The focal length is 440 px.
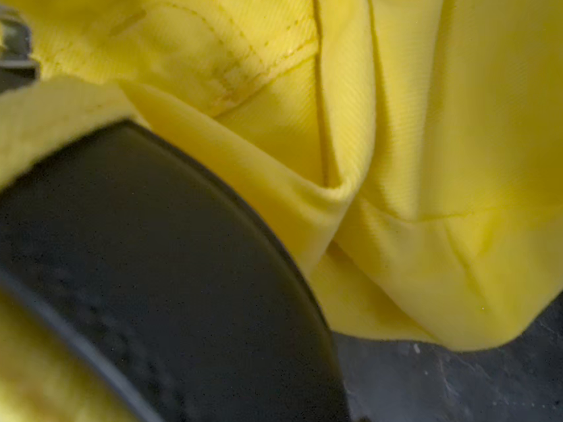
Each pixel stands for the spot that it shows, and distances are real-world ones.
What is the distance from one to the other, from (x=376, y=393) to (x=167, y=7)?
0.473ft

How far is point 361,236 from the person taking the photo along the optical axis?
0.14 metres

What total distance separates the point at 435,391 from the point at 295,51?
0.431 ft

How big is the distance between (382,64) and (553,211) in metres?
0.07

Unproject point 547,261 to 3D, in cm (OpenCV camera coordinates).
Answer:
(8.0, 1.4, 12.5)

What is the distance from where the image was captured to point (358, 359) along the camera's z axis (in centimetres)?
17.0

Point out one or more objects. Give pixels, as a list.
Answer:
- black belt (172,254)

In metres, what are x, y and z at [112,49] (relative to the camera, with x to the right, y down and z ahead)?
(-0.048, -0.044, 0.133)

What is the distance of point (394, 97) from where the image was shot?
12.0 cm

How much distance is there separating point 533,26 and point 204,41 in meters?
0.10

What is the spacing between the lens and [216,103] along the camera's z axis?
5.06 inches

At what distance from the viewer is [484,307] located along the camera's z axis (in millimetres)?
133

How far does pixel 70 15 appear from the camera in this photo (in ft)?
0.44

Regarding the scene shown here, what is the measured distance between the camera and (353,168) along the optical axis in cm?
11.8

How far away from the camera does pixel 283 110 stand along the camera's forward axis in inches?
4.98
